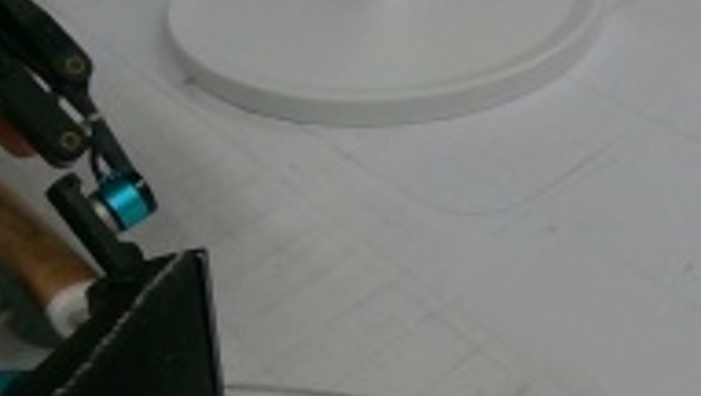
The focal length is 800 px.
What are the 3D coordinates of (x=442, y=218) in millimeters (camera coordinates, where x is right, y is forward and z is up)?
(32, 274, -7)

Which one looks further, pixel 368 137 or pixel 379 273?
pixel 368 137

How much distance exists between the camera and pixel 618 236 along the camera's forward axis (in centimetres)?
25.5

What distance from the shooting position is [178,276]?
0.294 ft

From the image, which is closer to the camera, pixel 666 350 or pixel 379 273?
pixel 666 350

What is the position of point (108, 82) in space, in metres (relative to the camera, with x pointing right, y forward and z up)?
(-0.104, 0.370, 0.050)

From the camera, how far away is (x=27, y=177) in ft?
1.055

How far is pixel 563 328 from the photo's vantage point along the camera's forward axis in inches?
9.01

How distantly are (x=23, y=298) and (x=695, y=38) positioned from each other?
287mm

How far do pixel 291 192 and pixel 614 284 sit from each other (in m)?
0.120

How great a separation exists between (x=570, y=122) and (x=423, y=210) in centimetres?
7.6

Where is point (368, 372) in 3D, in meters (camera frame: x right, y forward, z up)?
(0.006, 0.226, -0.050)

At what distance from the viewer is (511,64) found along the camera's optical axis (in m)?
0.324

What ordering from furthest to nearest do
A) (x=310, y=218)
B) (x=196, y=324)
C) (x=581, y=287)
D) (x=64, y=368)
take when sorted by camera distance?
(x=310, y=218) > (x=581, y=287) > (x=196, y=324) > (x=64, y=368)

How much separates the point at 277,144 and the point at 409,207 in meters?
0.066

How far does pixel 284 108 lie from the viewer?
32.9 centimetres

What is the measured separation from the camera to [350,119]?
32.1cm

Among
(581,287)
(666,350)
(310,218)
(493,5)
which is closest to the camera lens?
(666,350)

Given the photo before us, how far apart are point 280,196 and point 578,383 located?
13.0 centimetres

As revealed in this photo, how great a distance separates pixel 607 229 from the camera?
0.259 m

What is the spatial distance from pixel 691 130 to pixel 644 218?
5.7 cm

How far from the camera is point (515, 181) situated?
0.932 ft

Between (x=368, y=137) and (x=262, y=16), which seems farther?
(x=262, y=16)
